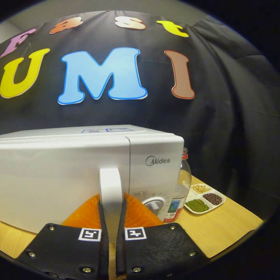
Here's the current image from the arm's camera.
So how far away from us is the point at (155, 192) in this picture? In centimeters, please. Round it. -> 15
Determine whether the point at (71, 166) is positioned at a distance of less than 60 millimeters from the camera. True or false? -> false
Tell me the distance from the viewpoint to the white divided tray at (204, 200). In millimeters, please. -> 309
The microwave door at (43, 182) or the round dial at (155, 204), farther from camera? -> round dial
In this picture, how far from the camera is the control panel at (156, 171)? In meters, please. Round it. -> 0.14
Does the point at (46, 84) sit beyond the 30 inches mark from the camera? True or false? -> false
